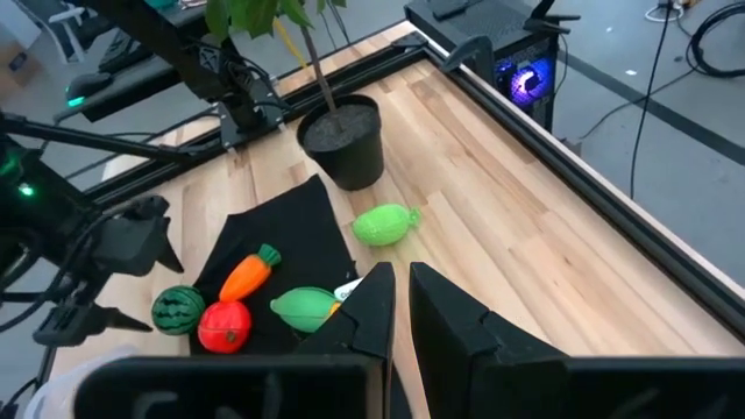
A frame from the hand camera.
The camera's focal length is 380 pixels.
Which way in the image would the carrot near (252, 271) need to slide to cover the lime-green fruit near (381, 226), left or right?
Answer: right
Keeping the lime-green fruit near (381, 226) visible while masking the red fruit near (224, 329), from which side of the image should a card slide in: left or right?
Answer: left
